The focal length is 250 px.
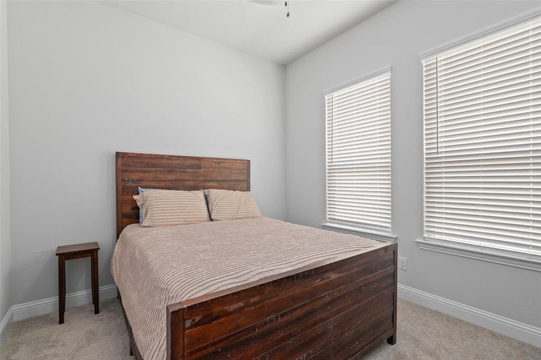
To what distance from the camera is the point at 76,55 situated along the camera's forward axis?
7.64 feet

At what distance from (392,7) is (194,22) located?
205 centimetres

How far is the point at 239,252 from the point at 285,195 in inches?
95.3

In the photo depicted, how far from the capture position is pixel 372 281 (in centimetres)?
155

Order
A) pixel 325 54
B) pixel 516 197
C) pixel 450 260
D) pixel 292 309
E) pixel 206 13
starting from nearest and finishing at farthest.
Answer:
pixel 292 309 → pixel 516 197 → pixel 450 260 → pixel 206 13 → pixel 325 54

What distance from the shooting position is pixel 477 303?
1.93m

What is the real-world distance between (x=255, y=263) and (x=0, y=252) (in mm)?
1947

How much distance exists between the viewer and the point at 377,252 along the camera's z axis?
160 centimetres

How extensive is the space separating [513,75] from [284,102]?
2607 millimetres

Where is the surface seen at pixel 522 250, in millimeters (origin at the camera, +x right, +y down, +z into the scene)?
(1727, 484, 1745)

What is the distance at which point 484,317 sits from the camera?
1892mm

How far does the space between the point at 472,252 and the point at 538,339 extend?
1.99ft

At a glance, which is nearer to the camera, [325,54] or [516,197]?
[516,197]

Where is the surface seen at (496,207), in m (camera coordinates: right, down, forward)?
(1.66, 0.20, 1.87)

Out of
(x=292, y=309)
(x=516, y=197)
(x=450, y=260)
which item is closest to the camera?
(x=292, y=309)

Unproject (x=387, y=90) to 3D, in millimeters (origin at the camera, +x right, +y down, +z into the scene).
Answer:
(1179, -900, 2568)

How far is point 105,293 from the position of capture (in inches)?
95.0

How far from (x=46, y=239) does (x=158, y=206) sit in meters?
0.95

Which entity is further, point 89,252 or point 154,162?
point 154,162

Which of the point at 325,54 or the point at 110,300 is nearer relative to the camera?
the point at 110,300

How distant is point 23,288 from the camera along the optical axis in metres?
2.08

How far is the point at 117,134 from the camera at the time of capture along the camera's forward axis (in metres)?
2.53

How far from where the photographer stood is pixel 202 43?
307cm
